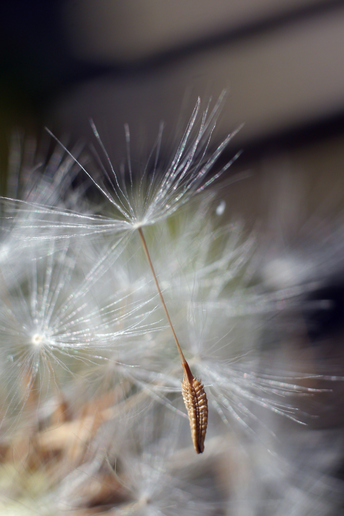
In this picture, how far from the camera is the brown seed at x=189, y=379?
2.6 cm
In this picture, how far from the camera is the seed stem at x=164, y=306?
2.5 cm
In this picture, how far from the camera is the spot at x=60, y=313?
3.5 cm
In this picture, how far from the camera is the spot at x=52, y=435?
3.2 cm
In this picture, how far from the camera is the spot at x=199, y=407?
2.6 cm
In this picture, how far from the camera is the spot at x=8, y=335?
3.3 cm
